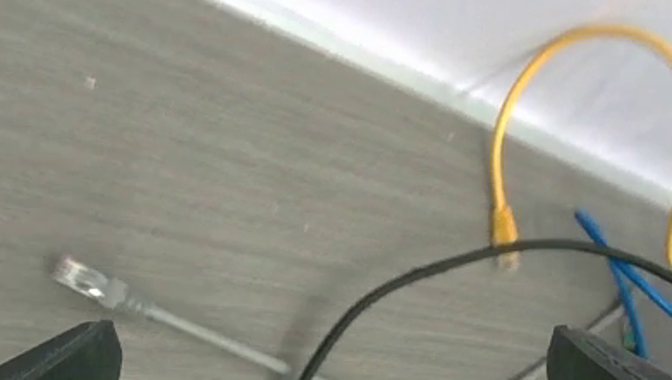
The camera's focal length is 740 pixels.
Under 0.27 meters from the camera, the point at (184, 291)?
(1) Yes (2) No
2

how much further back is the point at (248, 16) compared to the point at (171, 148)
(1) 0.036 meters (2) 0.015 meters (3) 0.024 meters (4) 0.056 meters
4

What is the depth value of the point at (413, 288)?
(1) 0.439 meters (2) 0.126 meters (3) 0.290 meters (4) 0.191 meters
1

